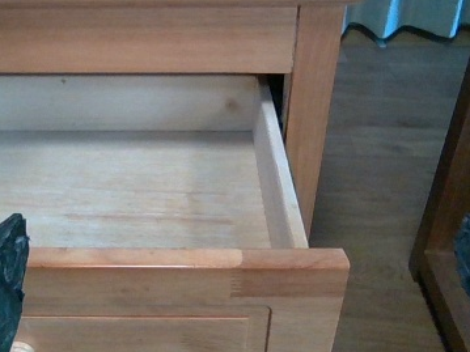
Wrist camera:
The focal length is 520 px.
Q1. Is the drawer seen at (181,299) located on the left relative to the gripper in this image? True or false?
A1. true

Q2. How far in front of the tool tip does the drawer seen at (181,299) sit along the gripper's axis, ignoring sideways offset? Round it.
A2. Approximately 12 centimeters.

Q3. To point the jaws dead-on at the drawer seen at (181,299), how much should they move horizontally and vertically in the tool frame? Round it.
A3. Left 1 centimeter, down 16 centimeters.

